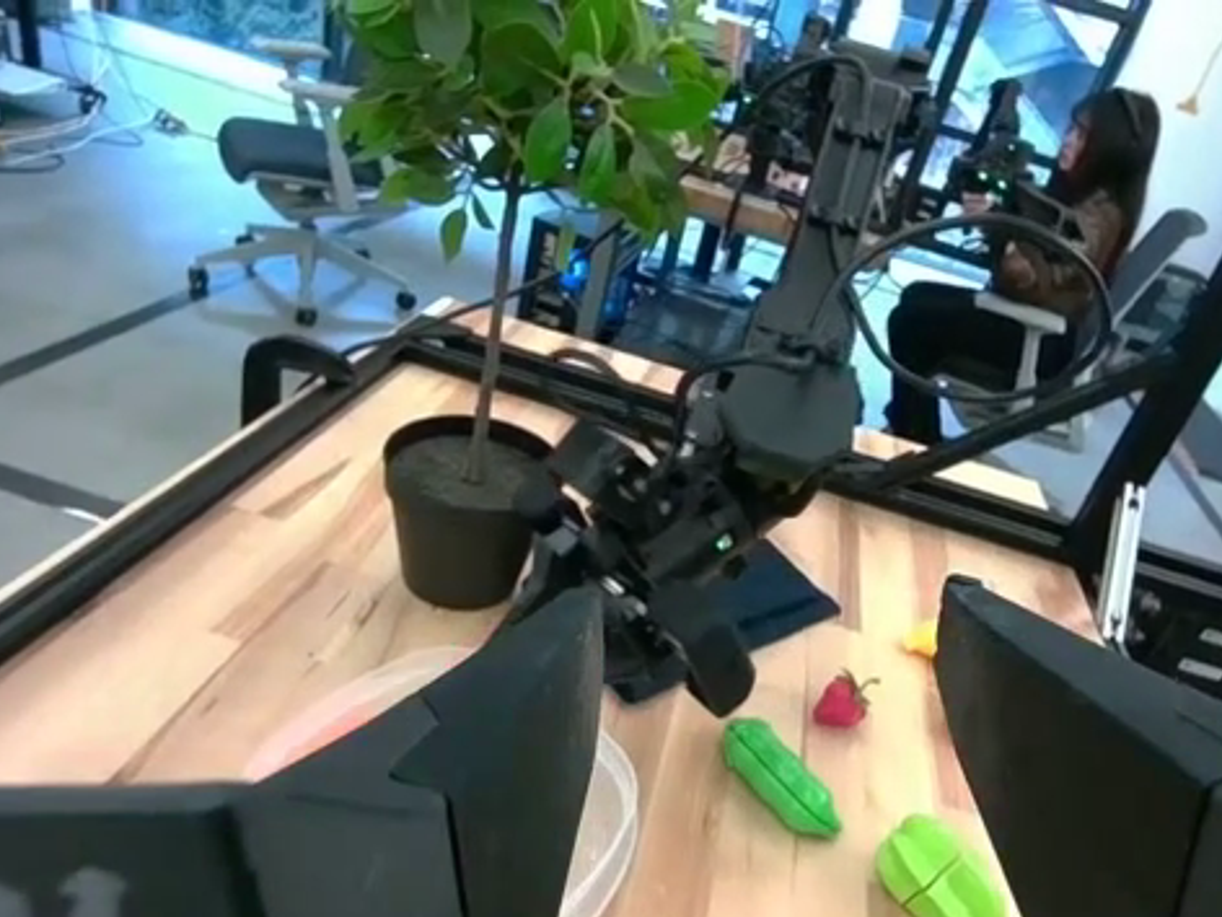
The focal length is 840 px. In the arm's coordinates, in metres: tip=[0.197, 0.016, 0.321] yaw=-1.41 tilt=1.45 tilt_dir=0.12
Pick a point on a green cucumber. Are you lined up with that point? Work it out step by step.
Green cucumber: at (790, 788)
Where the gripper would land if lowered vertically: below the picture
Error right in the picture ≈ 0.137 m
Error up in the picture ≈ 0.264 m
Picture right, in the arm's axes = (cos(yaw), sin(yaw)) = (cos(-1.41), sin(-1.41)) = (0.160, -0.987)
Picture up, in the arm's axes = (-sin(yaw), cos(yaw)) = (0.987, 0.160)
Move = error right * picture right + error up * picture up = 0.137 * (0.160, -0.987) + 0.264 * (0.987, 0.160) = (0.282, -0.093) m
New position = tip + move = (0.197, 0.016) + (0.282, -0.093) = (0.479, -0.077) m
Length of the move = sqrt(0.282^2 + (-0.093)^2) = 0.297 m
Lined up (within 0.02 m)? 0.297 >= 0.02, so no
